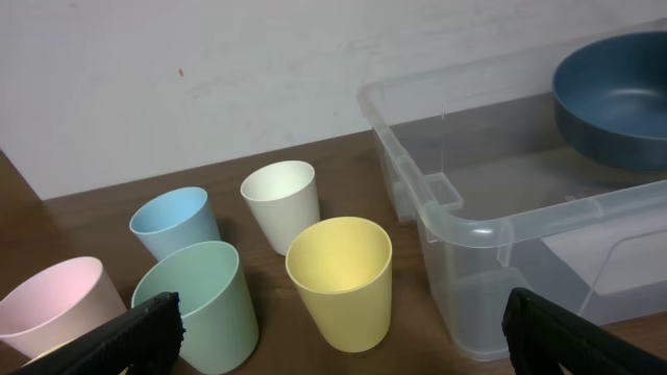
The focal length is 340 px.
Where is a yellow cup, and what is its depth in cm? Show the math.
Pixel: (339, 254)
Edges: (338, 218), (338, 349)
Apparent size = 349 − 218 = 131 px
Real size ≈ 9.9 cm
Distance from the camera = focal length × real size ÷ apparent size = 340 × 9.9 ÷ 131 = 25.7 cm
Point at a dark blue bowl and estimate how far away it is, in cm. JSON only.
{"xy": [610, 77], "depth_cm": 38.1}
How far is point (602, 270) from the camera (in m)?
0.192
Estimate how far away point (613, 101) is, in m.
0.386
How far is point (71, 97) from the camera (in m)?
0.538
